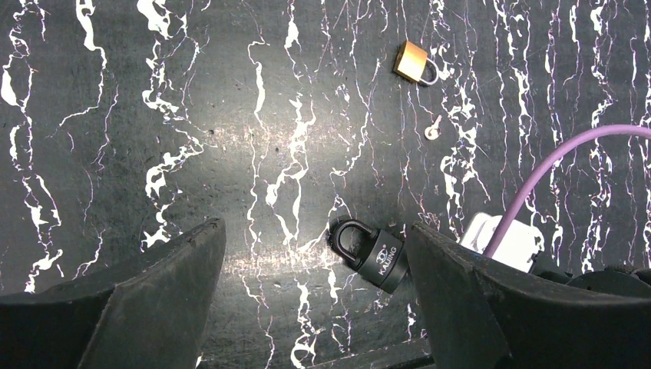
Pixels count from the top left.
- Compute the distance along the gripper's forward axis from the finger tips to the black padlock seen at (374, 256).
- 8.2 cm.
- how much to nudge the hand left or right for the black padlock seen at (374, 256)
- 5.9 cm right, more or less.
